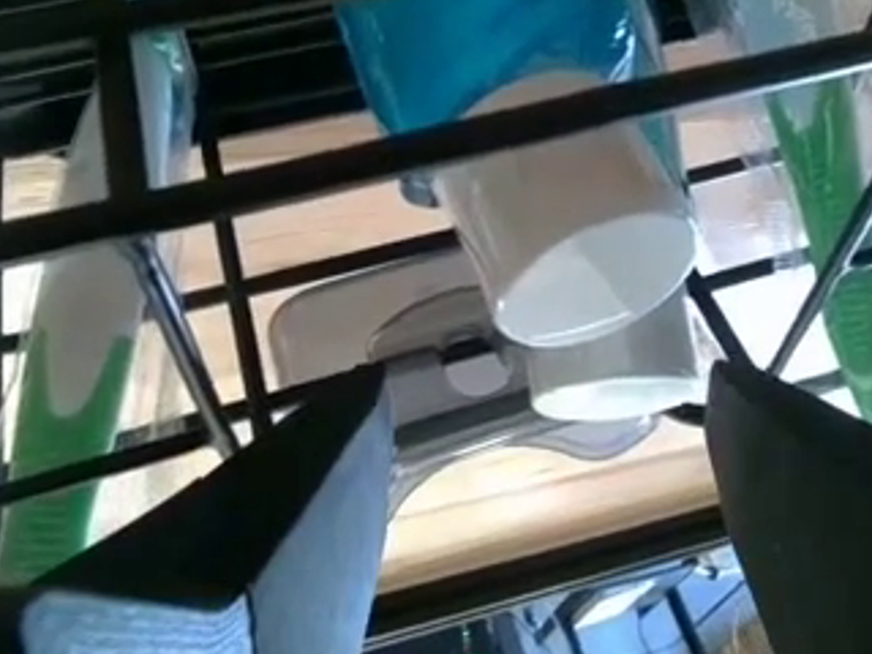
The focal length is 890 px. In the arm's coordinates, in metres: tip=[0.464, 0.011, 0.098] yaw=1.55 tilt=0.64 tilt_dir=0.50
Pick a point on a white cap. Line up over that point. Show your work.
White cap: at (584, 249)
Going straight down, the gripper lands at: (560, 383)
Gap right in the image ≈ -0.002 m
Gap up in the image ≈ 0.031 m
Image right, in the arm's axes = (cos(yaw), sin(yaw)) = (cos(1.55), sin(1.55)) = (0.021, 1.000)
Image up, in the arm's axes = (-sin(yaw), cos(yaw)) = (-1.000, 0.021)
Move = gap right * image right + gap up * image up = -0.002 * (0.021, 1.000) + 0.031 * (-1.000, 0.021) = (-0.031, -0.001) m
Target = tip + move = (0.464, 0.011) + (-0.031, -0.001) = (0.433, 0.010) m
Length of the move = sqrt((-0.031)^2 + (-0.001)^2) = 0.031 m
Already lined up (within 0.02 m)? 0.031 >= 0.02, so no
